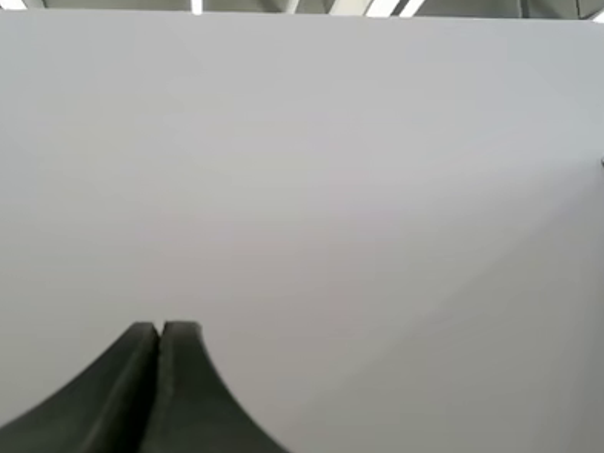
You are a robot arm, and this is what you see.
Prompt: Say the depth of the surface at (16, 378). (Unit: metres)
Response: Approx. 0.538 metres

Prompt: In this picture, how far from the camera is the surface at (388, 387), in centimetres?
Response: Approx. 58.8 centimetres

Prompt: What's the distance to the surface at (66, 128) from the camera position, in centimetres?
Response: Approx. 56.2 centimetres

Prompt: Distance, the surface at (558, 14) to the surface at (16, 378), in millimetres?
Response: Approx. 4905 millimetres

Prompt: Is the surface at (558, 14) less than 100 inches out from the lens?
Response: No

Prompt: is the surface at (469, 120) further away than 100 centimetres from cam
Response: No

